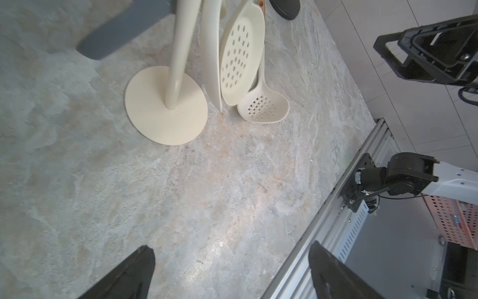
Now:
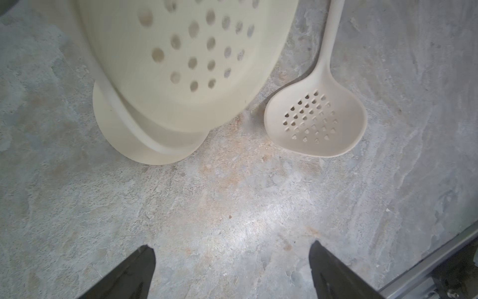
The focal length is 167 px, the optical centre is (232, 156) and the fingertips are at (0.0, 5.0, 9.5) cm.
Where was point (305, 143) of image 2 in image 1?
[262, 120]
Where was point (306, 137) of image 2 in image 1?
[262, 118]
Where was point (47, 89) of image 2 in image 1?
[87, 97]
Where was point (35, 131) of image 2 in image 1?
[78, 128]
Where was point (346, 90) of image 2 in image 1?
[276, 93]
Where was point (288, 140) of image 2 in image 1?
[253, 122]
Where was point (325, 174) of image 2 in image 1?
[275, 143]
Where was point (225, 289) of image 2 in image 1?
[233, 227]
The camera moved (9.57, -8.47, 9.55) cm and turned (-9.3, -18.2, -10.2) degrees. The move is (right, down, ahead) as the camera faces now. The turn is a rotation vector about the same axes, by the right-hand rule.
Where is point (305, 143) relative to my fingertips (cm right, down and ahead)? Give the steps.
In image 1: (262, 120)
Lens distortion: small, but non-square pixels can throw off triangulation
Depth: about 21.1 cm
Right of the camera = (x - centre x) * depth / focal length = (305 - 232) * 21.1 / 167 = 9.2 cm
Down from the camera = (y - centre y) * depth / focal length = (143 - 156) * 21.1 / 167 = -1.6 cm
From the fingertips = (right, down, depth) - fingertips = (9.2, -1.6, 21.1) - (0.0, 5.0, 9.5) = (9.2, -6.6, 11.6) cm
Between the fingers? no
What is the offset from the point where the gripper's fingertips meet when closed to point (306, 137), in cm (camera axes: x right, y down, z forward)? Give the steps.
In image 1: (262, 118)
Lens distortion: small, but non-square pixels can throw off triangulation
Depth: about 21.5 cm
Right of the camera: about 9.6 cm
Down from the camera: about -2.3 cm
From the fingertips = (right, down, depth) - fingertips = (9.6, -2.3, 21.5) - (0.0, 5.0, 9.5) = (9.6, -7.3, 12.0) cm
Between the fingers? no
